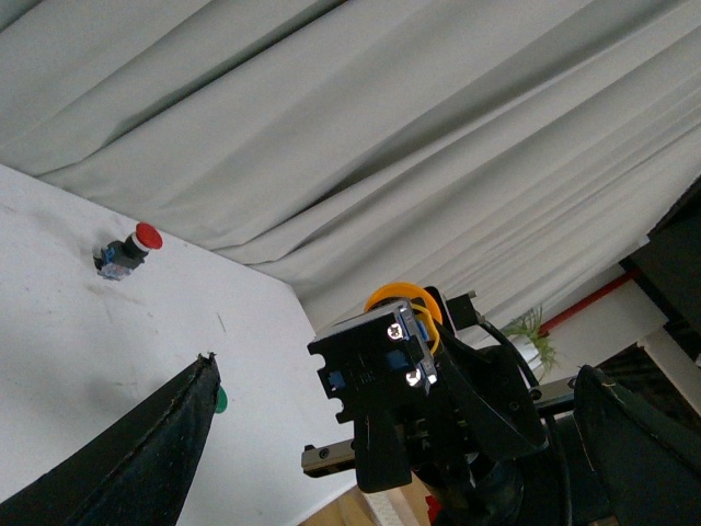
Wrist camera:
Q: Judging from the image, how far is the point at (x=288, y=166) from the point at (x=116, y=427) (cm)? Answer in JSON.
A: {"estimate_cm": 64.0}
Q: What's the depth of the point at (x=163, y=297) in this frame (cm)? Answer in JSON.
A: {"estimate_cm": 60.7}
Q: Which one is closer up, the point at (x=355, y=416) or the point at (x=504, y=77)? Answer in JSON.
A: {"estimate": "point at (x=355, y=416)"}
